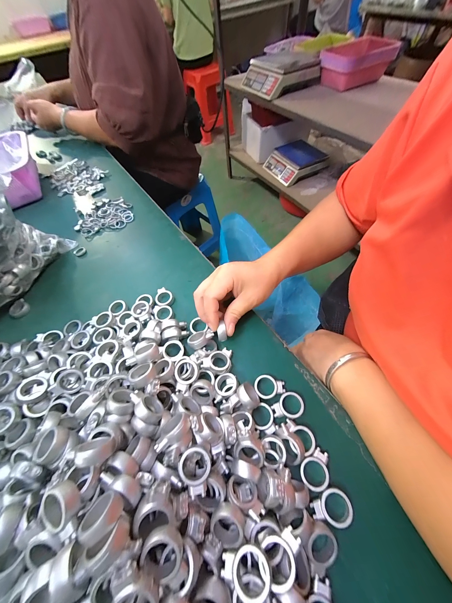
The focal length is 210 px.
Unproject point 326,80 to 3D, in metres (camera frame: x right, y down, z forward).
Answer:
(0.439, -0.965, 0.927)

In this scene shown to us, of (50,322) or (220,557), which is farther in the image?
(50,322)

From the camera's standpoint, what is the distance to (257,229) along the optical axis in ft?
4.445

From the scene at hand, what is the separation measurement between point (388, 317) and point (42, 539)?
31.3 centimetres

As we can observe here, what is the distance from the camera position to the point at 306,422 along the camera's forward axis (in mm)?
227

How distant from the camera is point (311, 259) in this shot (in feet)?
1.007

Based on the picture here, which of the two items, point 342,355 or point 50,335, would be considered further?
point 50,335

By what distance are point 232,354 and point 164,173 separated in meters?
0.759

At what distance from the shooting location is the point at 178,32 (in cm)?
115.7

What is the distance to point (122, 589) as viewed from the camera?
0.392ft

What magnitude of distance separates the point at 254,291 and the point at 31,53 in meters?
2.252

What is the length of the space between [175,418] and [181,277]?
0.701ft

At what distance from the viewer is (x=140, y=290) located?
34.0cm

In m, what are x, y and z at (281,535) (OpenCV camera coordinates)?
(0.042, 0.176, 0.159)

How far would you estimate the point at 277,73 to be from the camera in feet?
2.938

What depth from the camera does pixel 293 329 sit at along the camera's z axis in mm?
533

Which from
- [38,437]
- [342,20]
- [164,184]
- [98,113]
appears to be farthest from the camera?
[342,20]

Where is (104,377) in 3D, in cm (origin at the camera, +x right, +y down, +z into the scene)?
(-12.5, 7.8, 21.7)

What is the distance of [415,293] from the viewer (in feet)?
0.583

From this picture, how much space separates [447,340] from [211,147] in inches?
85.74

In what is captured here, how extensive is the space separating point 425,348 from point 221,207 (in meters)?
1.562

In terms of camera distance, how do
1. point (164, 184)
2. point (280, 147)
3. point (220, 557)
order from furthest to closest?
point (280, 147) → point (164, 184) → point (220, 557)
